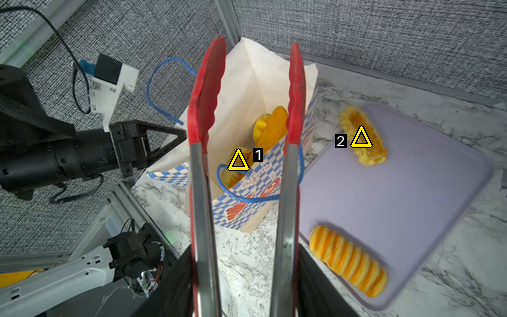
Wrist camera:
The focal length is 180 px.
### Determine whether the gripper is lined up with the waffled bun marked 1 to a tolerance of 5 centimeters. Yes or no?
No

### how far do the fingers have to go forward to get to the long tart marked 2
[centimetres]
The forward distance from the fingertips along the approach axis to the long tart marked 2 is 32.2 centimeters.

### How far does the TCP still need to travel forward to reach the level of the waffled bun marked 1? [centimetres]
The approach-axis offset between the TCP and the waffled bun marked 1 is 29.5 centimeters.

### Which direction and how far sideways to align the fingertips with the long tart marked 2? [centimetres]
To be in line with the long tart marked 2, the fingertips should slide 27.6 centimeters to the right.

